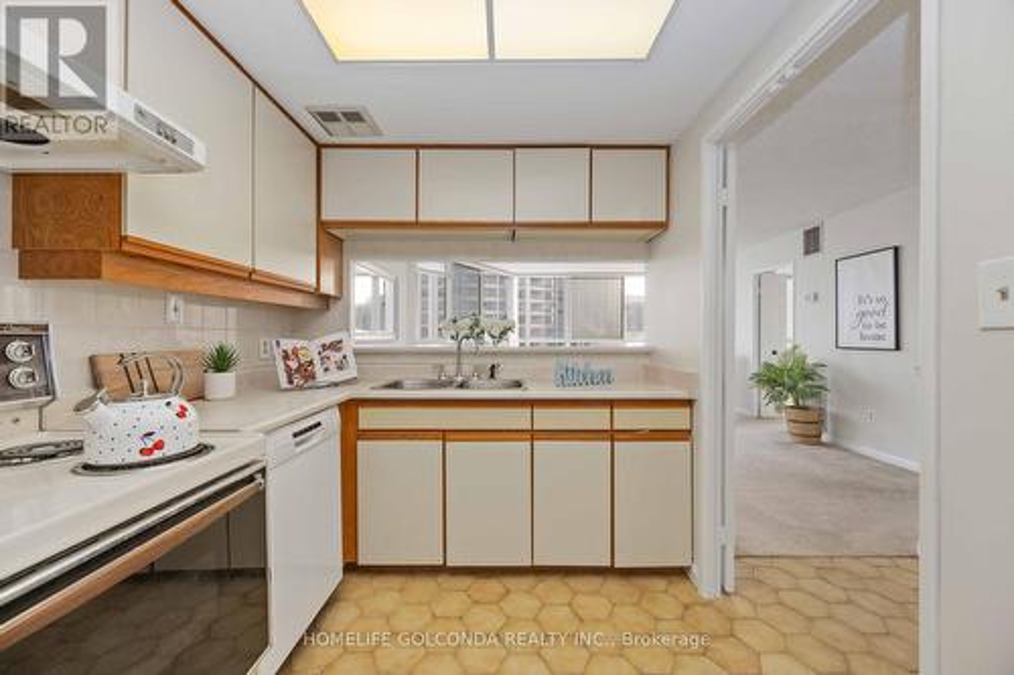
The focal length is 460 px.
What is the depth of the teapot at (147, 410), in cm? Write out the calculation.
Edges: (75, 411), (196, 411)
True size ≈ 27.2 cm
Apparent size = 196 − 75 = 121 px
Distance = focal length × true size / apparent size = 460 × 27.2 / 121 = 103.4 cm
